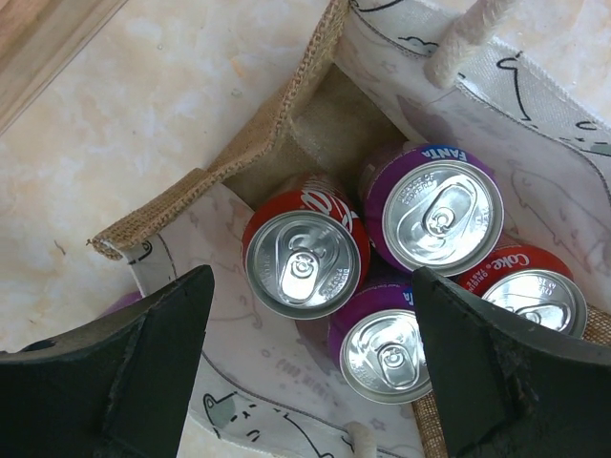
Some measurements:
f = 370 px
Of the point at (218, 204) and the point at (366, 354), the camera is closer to the point at (366, 354).
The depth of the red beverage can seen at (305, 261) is 173 millimeters.
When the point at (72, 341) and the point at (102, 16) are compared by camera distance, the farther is the point at (102, 16).
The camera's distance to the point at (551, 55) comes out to 250 millimeters.
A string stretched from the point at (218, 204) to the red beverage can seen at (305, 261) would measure 88 millimeters.
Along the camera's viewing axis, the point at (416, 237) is 169 millimeters out.
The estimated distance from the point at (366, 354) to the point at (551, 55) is 235 millimeters.
